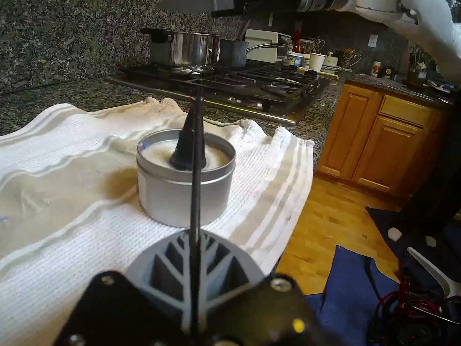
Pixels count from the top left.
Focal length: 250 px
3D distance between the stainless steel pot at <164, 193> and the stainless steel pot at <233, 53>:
31 inches
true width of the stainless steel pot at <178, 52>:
4 inches
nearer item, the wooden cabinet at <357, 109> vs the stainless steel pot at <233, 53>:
The stainless steel pot
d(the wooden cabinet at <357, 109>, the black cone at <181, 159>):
77 inches
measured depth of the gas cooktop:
21 inches
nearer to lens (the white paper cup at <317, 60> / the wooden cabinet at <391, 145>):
The white paper cup
